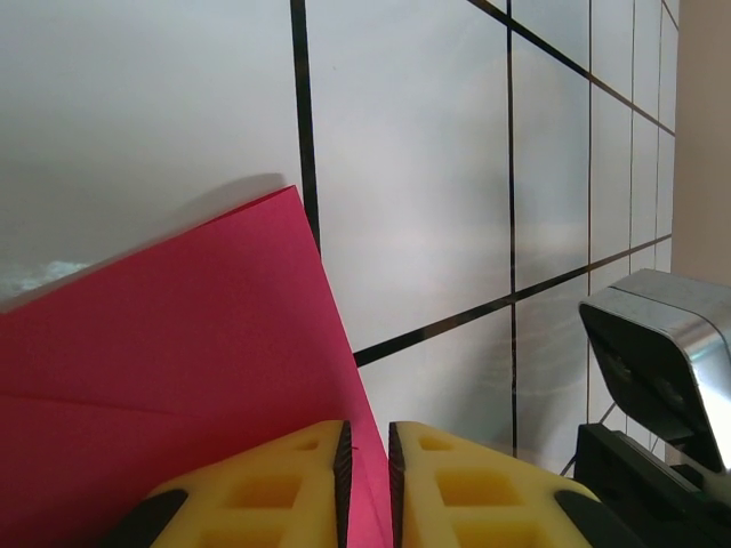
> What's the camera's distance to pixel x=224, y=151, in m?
Close to 0.079m.
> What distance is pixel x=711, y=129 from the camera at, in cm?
It's roughly 48.0cm from the lens.
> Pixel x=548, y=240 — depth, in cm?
19.8cm.
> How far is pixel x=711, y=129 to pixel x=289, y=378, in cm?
Just about 58.0cm.
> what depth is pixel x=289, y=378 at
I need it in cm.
Roughly 8.7cm.
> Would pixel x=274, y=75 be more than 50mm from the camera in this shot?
yes
